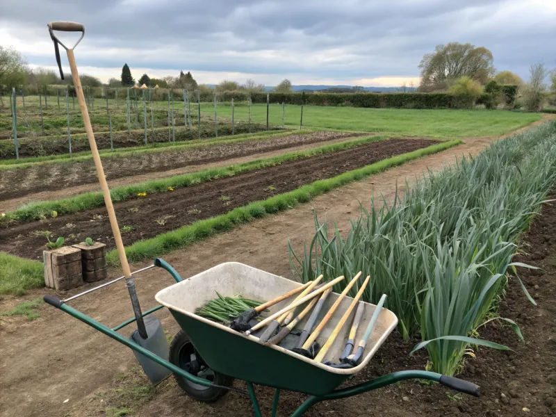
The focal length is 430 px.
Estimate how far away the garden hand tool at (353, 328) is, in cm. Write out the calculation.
Edges: (362, 301), (342, 360)
Physical span across the line of sight ≈ 30.5 cm
Span in pixels = √((362 − 342)² + (360 − 301)²) = 62 px
Depth = focal length × physical span / span in pixels = 430 × 30.5 / 62 = 211.5 cm
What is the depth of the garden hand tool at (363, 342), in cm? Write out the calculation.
Edges: (386, 295), (348, 362)
Physical span across the line of sight ≈ 35.6 cm
Span in pixels = √((386 − 348)² + (362 − 295)²) = 77 px
Depth = focal length × physical span / span in pixels = 430 × 35.6 / 77 = 198.8 cm
